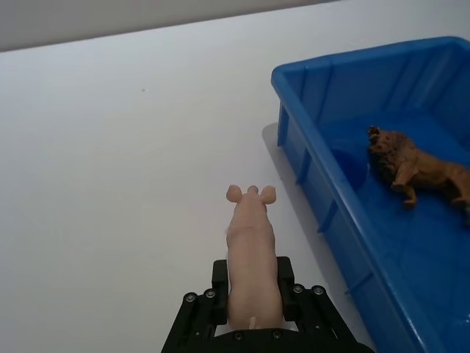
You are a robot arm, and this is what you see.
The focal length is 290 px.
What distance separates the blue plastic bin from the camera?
About 20.0 cm.
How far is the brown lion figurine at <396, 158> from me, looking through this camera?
The depth is 22.5 cm.
